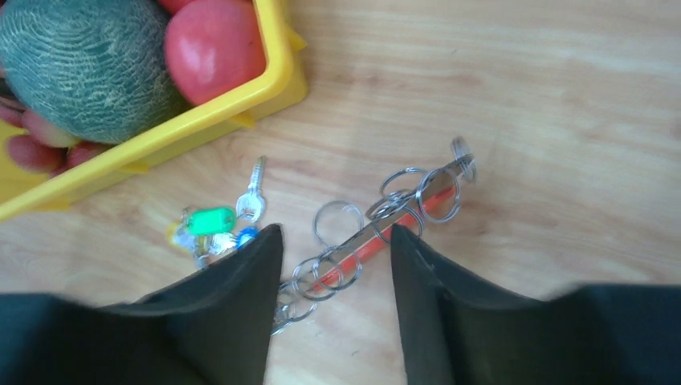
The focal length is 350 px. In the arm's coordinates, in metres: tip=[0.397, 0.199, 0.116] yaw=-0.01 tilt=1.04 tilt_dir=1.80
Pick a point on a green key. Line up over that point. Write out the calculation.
Green key: at (211, 220)
Going straight down, the gripper lands at: (385, 230)
Error right in the picture ≈ -0.149 m
Error up in the picture ≈ 0.010 m
Picture right, in the arm's axes = (cos(yaw), sin(yaw)) = (cos(-0.01), sin(-0.01)) = (1.000, -0.010)
Picture up, in the arm's axes = (-sin(yaw), cos(yaw)) = (0.010, 1.000)
Move = error right · picture right + error up · picture up = -0.149 · (1.000, -0.010) + 0.010 · (0.010, 1.000) = (-0.149, 0.011) m
New position = tip + move = (0.397, 0.199) + (-0.149, 0.011) = (0.248, 0.210) m
Length of the move = √((-0.149)² + 0.011²) = 0.149 m
Lined up before moving (within 0.02 m)? 0.149 ≥ 0.02, so no
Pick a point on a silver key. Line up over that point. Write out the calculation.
Silver key: at (251, 202)
Going straight down, the gripper lands at: (385, 230)
Error right in the picture ≈ -0.110 m
Error up in the picture ≈ 0.024 m
Picture right, in the arm's axes = (cos(yaw), sin(yaw)) = (cos(-0.01), sin(-0.01)) = (1.000, -0.010)
Picture up, in the arm's axes = (-sin(yaw), cos(yaw)) = (0.010, 1.000)
Move = error right · picture right + error up · picture up = -0.110 · (1.000, -0.010) + 0.024 · (0.010, 1.000) = (-0.110, 0.025) m
New position = tip + move = (0.397, 0.199) + (-0.110, 0.025) = (0.287, 0.224) m
Length of the move = √((-0.110)² + 0.025²) = 0.113 m
Lined up before moving (within 0.02 m)? 0.113 ≥ 0.02, so no
